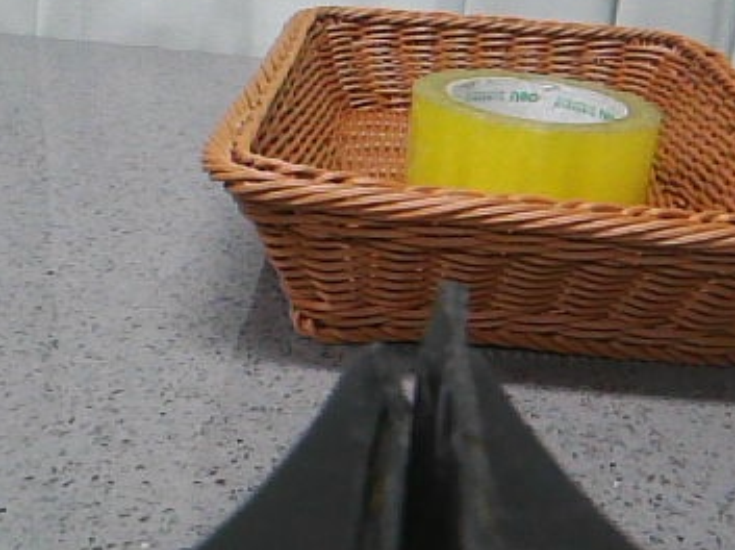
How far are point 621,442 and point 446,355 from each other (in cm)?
22.4

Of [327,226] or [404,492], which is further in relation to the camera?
[327,226]

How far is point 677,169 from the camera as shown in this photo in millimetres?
511

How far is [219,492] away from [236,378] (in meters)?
0.060

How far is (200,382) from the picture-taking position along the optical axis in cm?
33.2

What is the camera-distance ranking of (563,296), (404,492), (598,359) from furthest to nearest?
(598,359) → (563,296) → (404,492)

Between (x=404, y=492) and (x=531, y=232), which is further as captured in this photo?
(x=531, y=232)

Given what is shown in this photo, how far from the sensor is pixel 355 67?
0.609m

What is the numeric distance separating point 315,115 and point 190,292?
156 mm

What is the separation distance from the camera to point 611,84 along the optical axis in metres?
0.610

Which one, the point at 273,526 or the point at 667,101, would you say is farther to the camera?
the point at 667,101

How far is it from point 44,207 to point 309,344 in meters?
0.169

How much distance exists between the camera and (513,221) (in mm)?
304

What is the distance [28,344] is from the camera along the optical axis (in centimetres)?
34.8

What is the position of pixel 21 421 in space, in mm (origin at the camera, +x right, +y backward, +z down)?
(-99, -307, 42)

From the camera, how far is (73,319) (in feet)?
1.202

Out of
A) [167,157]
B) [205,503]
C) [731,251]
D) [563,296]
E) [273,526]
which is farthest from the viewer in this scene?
[167,157]

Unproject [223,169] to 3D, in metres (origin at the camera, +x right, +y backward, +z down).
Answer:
(-0.044, -0.318, -0.033)

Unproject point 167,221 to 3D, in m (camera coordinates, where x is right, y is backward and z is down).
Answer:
(-0.088, -0.455, -0.024)

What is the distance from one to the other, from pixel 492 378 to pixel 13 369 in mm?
260

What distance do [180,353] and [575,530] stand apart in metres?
0.282

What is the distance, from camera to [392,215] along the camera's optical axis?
1.004ft

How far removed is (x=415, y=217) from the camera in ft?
1.004
